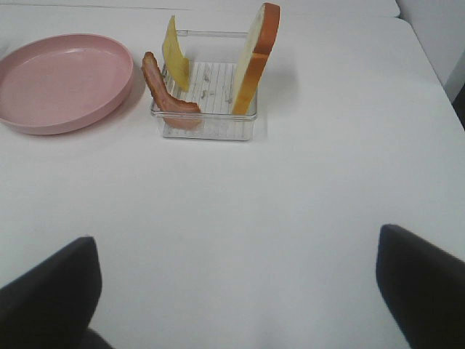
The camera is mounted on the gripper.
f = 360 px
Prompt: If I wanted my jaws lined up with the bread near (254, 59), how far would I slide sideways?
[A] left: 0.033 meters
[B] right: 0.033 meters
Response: B

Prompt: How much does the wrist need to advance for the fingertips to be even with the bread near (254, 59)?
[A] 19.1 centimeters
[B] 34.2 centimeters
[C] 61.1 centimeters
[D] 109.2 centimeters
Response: B

